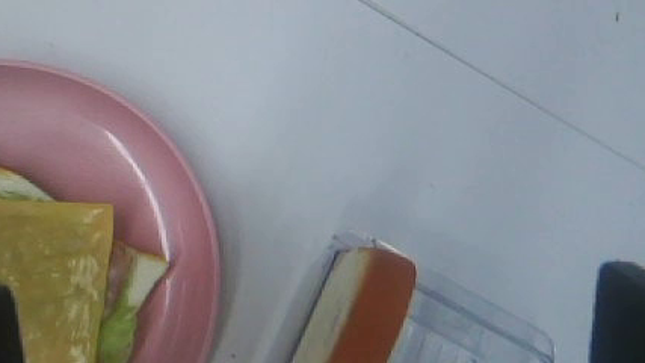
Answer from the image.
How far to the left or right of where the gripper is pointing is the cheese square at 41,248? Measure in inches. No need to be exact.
4 in to the left
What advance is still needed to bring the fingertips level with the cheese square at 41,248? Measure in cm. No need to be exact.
19 cm
